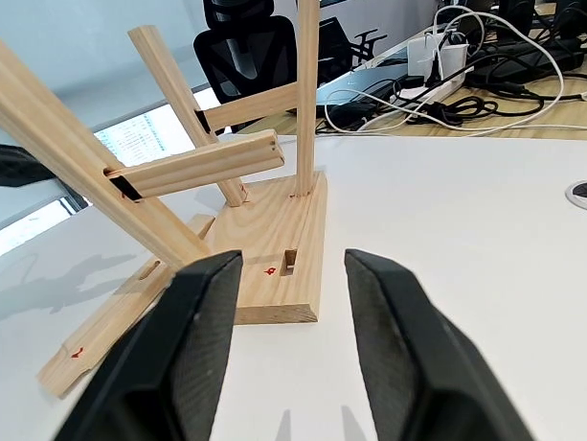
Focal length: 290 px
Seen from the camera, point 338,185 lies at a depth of 41.2 centimetres.
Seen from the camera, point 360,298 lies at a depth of 8.3 centimetres.
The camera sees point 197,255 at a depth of 27.1 centimetres.
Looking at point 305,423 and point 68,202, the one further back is point 68,202.
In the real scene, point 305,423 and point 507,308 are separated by 16.1 centimetres, point to point.
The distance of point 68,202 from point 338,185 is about 146.4 centimetres.
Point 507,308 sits 20.5 centimetres from the camera.
